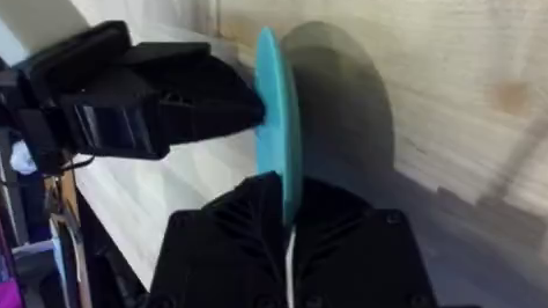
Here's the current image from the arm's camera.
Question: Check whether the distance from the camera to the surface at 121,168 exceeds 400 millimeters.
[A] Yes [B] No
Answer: [A] Yes

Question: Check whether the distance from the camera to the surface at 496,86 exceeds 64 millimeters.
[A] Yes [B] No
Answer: [A] Yes

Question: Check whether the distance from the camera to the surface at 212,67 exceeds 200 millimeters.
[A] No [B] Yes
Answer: [B] Yes

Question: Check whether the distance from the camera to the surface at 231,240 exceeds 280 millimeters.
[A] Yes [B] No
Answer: [B] No

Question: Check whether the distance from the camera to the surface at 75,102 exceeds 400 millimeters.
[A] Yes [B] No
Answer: [B] No

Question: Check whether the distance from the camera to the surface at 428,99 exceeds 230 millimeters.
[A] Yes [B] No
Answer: [B] No

